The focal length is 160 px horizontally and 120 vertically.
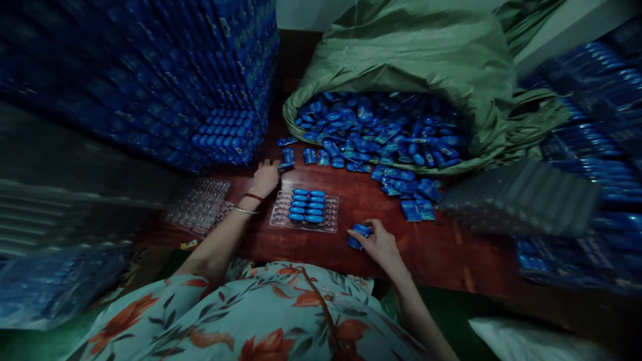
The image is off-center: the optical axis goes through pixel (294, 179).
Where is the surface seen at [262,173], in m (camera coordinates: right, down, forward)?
(-0.083, -0.022, 0.412)

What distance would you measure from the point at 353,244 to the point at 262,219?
0.239 meters

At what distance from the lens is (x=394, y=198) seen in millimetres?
430

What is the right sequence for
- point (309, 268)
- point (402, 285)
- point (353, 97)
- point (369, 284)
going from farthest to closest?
point (353, 97)
point (369, 284)
point (309, 268)
point (402, 285)

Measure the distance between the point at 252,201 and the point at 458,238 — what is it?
517 millimetres

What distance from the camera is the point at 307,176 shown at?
0.478 meters

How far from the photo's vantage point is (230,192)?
0.464 meters

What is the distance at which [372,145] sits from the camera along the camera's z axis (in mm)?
435

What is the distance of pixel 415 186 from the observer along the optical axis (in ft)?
1.367

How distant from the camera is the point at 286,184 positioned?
1.540ft

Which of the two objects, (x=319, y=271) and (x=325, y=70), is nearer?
(x=319, y=271)

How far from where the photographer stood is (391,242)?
312 millimetres

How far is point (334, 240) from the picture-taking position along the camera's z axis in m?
0.387

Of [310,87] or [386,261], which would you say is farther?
[310,87]

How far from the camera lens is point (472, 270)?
355mm

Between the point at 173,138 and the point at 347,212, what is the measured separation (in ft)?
1.552

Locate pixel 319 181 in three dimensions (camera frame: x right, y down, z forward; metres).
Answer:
(0.073, 0.009, 0.463)

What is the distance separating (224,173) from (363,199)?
1.357 ft

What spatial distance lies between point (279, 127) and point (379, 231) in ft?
1.923

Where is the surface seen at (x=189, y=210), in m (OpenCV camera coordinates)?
(-0.267, 0.106, 0.402)

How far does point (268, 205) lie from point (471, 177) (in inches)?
21.20

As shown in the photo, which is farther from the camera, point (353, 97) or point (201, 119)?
point (353, 97)

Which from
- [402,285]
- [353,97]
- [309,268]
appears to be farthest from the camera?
[353,97]
